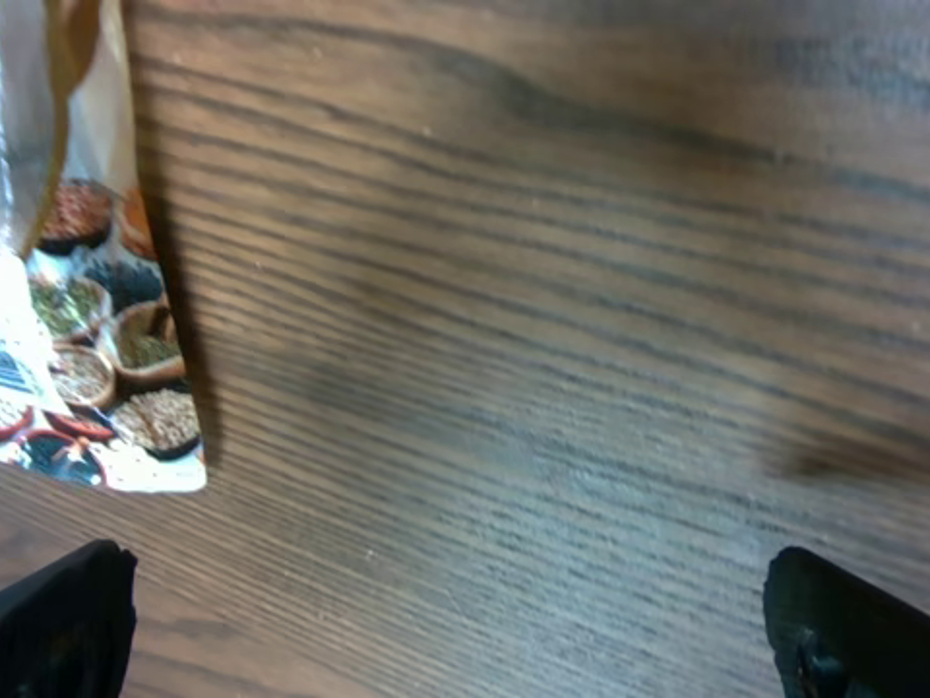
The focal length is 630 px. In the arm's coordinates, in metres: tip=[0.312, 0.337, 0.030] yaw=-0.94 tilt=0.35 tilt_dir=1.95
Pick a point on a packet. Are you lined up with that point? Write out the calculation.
Packet: at (16, 355)
Going straight down, the gripper lands at: (526, 460)
Gap right in the picture: about -0.094 m
Gap up in the picture: about 0.022 m
Picture right, in the arm's axes = (cos(yaw), sin(yaw)) = (cos(-0.94), sin(-0.94)) = (0.590, -0.808)
Picture up, in the arm's axes = (-sin(yaw), cos(yaw)) = (0.808, 0.590)
Move = gap right * picture right + gap up * picture up = -0.094 * (0.590, -0.808) + 0.022 * (0.808, 0.590) = (-0.038, 0.089) m
Target = tip + move = (0.312, 0.337) + (-0.038, 0.089) = (0.274, 0.426) m
Length of the move = sqrt((-0.038)^2 + 0.089^2) = 0.097 m
Lined up (within 0.02 m)? 0.097 >= 0.02, so no
